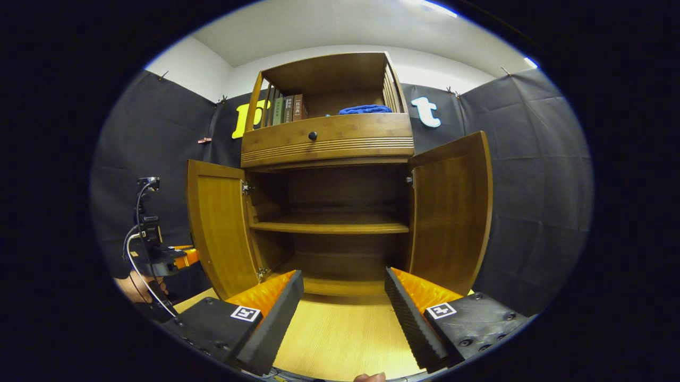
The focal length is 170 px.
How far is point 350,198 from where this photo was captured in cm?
88.1

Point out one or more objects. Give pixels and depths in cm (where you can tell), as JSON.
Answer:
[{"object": "yellow wooden floor", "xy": [340, 339]}, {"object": "shoe cabinet", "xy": [326, 143], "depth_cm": 46.7}, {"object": "blue cloth", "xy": [365, 110], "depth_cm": 52.6}]

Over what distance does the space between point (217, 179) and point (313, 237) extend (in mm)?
644

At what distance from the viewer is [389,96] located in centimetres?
64.8

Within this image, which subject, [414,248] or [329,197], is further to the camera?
[329,197]

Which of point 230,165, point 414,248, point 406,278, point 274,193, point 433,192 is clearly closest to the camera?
point 406,278

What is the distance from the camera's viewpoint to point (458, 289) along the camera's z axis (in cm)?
19.8

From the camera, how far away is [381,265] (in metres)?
0.762

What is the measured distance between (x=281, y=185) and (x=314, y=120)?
18.16 inches

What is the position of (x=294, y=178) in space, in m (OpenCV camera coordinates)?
(-0.257, -0.106, 0.900)

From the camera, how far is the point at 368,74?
2.084 ft

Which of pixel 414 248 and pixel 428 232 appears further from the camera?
pixel 414 248

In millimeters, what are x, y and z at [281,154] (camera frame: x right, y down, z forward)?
(-180, -142, 482)

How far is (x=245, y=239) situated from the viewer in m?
0.491

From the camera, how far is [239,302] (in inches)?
2.98

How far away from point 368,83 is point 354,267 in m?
1.085

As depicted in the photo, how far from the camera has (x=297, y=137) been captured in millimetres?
477

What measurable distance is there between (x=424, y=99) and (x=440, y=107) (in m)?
0.145
